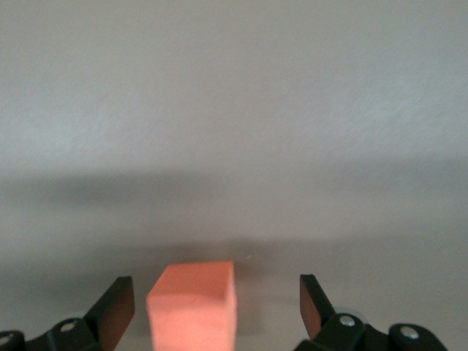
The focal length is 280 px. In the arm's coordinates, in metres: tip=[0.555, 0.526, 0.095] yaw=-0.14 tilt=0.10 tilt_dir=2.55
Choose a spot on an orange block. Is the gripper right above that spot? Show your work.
Orange block: at (193, 306)
Spot straight below the gripper: (231, 235)
Error right in the picture ≈ -0.022 m
Error up in the picture ≈ -0.034 m
Picture right, in the arm's axes = (cos(yaw), sin(yaw)) = (cos(-0.14), sin(-0.14)) = (0.990, -0.140)
Picture up, in the arm's axes = (-sin(yaw), cos(yaw)) = (0.140, 0.990)
Move = error right × picture right + error up × picture up = -0.022 × (0.990, -0.140) + (-0.034) × (0.140, 0.990) = (-0.027, -0.031) m
Target = tip + move = (0.555, 0.526) + (-0.027, -0.031) = (0.528, 0.495) m
Distance to move = √((-0.027)² + (-0.031)²) = 0.041 m
Lined up (within 0.02 m)? 0.041 ≥ 0.02, so no
